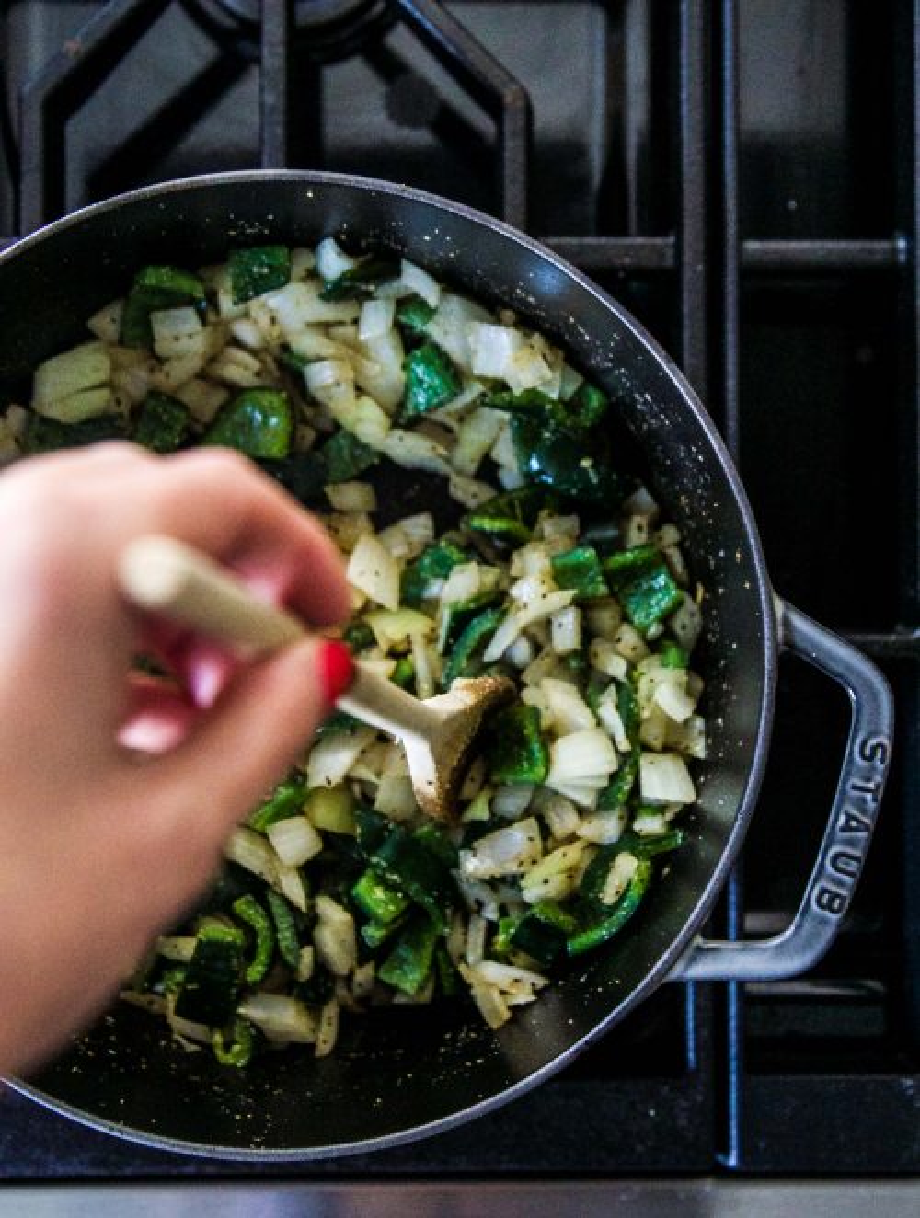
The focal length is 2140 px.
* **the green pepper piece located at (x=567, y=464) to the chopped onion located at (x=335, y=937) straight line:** 0.162 m
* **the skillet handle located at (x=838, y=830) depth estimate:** 0.603 m
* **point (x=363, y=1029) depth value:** 0.667 m
